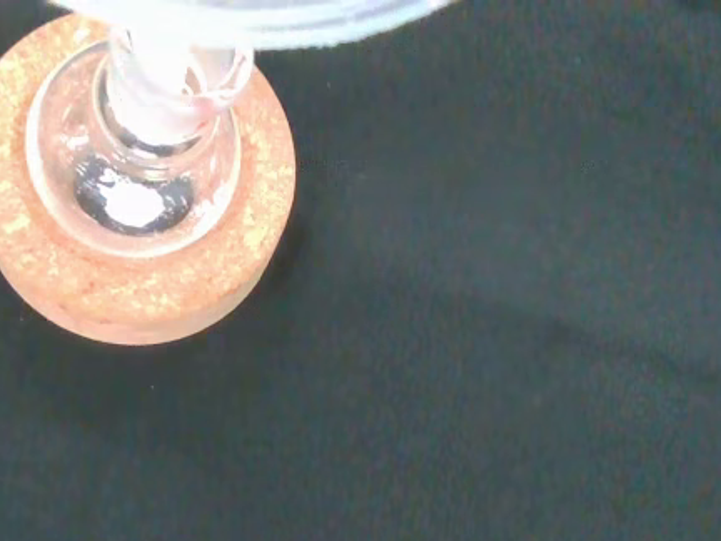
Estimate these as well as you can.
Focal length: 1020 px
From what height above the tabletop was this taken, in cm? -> 26 centimeters.
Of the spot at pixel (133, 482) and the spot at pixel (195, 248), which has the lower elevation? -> The spot at pixel (133, 482).
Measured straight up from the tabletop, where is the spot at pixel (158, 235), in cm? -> 3 centimeters.
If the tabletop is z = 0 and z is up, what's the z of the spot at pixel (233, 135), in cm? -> 3 centimeters.
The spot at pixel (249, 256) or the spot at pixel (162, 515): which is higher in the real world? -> The spot at pixel (249, 256).
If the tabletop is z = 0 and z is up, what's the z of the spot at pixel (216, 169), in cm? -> 3 centimeters.
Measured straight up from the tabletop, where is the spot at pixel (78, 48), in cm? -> 3 centimeters.
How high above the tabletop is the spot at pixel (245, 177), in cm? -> 3 centimeters.
